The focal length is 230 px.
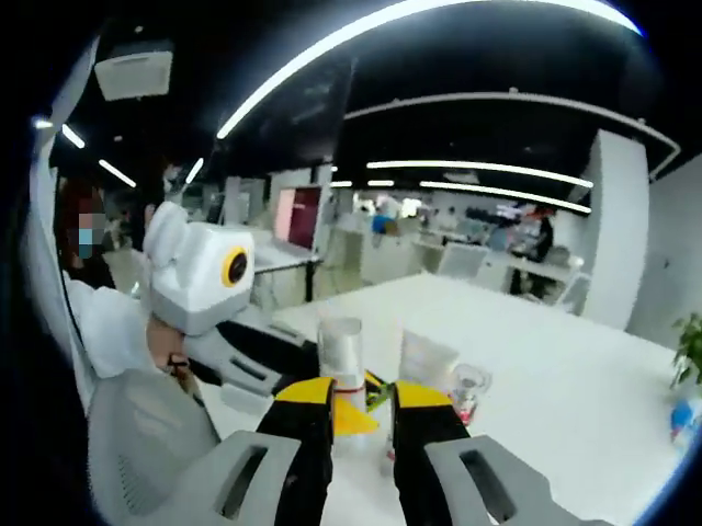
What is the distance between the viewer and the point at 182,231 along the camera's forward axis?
11.0 cm

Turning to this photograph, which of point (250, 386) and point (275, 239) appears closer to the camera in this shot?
point (250, 386)

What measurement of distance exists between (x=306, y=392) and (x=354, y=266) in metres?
3.68

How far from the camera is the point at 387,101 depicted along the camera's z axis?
2.65 metres

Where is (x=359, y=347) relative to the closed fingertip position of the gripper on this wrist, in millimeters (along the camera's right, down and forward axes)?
(-15, -10, 9)

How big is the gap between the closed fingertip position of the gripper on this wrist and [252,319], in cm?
11.3

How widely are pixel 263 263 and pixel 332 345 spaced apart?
627 mm

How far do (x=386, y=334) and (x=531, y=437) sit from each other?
1.400 feet

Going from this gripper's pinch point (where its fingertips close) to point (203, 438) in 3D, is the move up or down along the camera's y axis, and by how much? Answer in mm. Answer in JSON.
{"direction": "down", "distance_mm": 176}

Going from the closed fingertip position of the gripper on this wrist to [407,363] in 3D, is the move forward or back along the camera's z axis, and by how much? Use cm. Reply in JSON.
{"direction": "forward", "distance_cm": 9.0}

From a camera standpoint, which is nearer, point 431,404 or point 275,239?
point 431,404

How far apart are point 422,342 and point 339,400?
10.5 cm

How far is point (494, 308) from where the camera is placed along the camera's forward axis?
814 mm

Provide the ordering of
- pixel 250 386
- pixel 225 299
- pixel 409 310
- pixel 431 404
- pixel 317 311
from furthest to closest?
pixel 409 310
pixel 317 311
pixel 225 299
pixel 250 386
pixel 431 404

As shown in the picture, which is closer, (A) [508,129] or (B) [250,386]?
(B) [250,386]

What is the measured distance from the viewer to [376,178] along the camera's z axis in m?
4.91

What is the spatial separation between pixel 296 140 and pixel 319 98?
0.16 meters

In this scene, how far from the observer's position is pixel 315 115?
1.864ft

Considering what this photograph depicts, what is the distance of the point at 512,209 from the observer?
4011 mm

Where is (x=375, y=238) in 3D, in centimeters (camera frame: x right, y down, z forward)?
(14.3, -48.4, 314.9)

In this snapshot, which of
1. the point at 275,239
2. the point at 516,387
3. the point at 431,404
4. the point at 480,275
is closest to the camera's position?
the point at 431,404

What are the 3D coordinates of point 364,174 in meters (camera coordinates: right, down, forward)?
(-0.012, -2.253, 4.951)

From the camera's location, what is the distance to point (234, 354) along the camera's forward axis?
125mm

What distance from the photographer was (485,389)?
6.60 inches

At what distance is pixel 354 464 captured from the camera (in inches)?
8.87

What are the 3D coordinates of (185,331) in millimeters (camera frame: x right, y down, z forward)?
(-111, 36, 109)

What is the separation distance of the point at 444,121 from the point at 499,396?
12.423 ft
